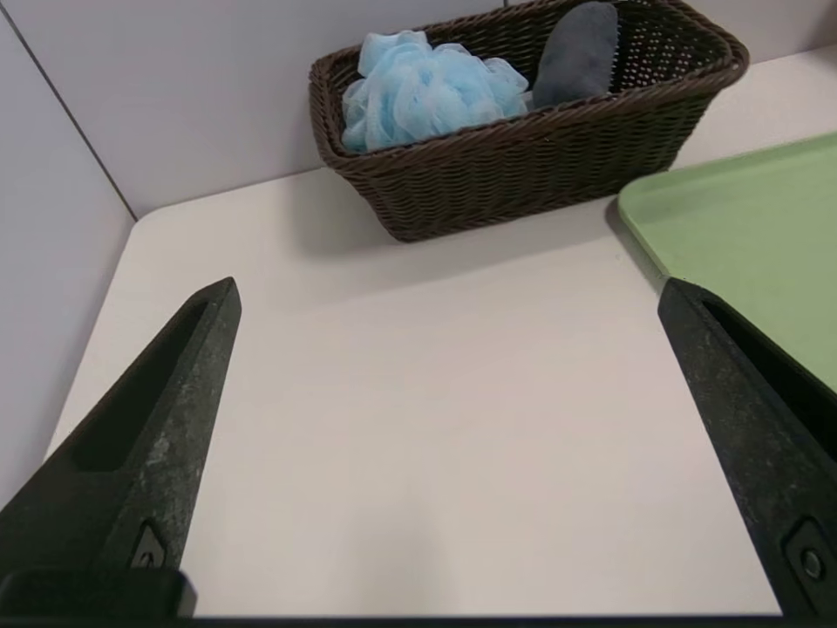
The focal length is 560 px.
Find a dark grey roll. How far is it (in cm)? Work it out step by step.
Location: (577, 51)
Edges: (543, 49), (613, 64)
Span in pixels = sqrt((613 - 543)^2 + (64 - 49)^2) = 72 px
Real span: about 5.6 cm
Depth = focal length * real span / span in pixels = 560 * 5.6 / 72 = 43.6 cm
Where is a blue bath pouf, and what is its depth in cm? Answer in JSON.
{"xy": [425, 86], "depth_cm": 38.8}
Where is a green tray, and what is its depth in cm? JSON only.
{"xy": [822, 235], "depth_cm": 36.5}
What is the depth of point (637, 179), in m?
0.42
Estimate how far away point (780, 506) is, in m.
0.08
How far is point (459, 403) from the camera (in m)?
0.34
